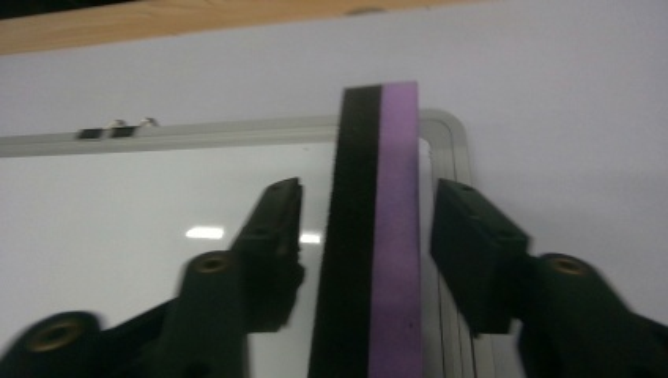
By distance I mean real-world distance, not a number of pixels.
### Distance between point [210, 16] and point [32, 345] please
33.7 centimetres

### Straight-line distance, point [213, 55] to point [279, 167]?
13.5 centimetres

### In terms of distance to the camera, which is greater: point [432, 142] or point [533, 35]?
point [533, 35]

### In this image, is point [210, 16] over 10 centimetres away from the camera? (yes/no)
yes

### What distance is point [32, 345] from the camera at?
5.2 centimetres

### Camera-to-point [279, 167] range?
17.9 centimetres

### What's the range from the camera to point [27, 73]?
29.8 centimetres

